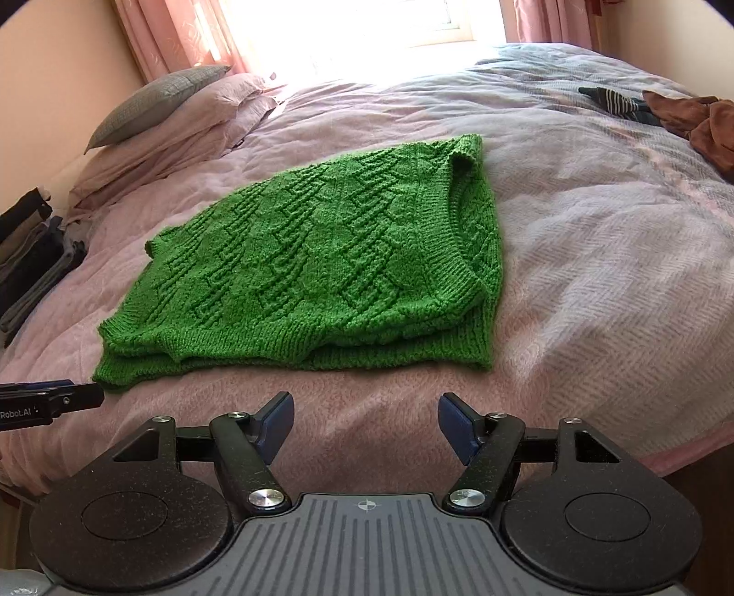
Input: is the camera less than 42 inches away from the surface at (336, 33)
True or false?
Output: False.
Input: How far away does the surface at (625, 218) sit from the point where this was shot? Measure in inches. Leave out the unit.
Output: 8.5
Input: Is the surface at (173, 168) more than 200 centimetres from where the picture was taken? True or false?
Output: False.
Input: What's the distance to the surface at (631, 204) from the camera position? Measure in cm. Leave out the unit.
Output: 23.1
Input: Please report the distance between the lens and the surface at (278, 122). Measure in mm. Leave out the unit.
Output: 806
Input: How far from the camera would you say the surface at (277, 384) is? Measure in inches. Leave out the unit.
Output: 8.4
